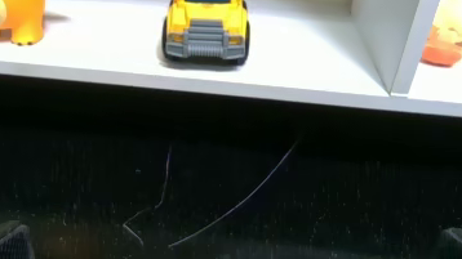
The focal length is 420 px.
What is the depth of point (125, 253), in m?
0.284
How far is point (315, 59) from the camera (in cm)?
33.2
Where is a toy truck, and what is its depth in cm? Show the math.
Position in the image: (205, 22)
Edge pixels: (170, 1), (246, 7)
Apparent span = √((246 - 170)² + (7 - 1)²) = 76 px
Physical span ≈ 5.4 cm
Depth = focal length × physical span / apparent span = 420 × 5.4 / 76 = 29.8 cm
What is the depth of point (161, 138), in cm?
39.4
